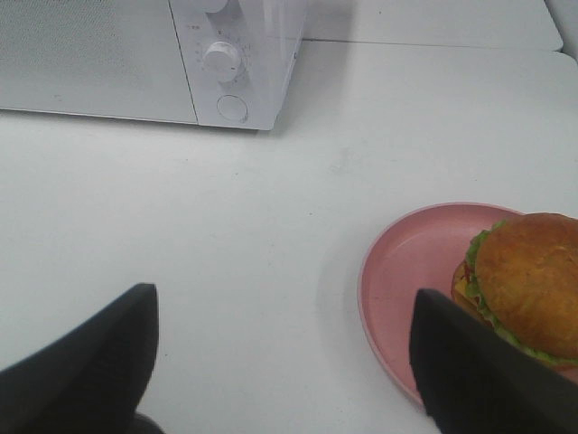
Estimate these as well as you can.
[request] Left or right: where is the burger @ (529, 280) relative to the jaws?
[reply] right
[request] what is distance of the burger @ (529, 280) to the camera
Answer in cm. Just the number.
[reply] 28.8
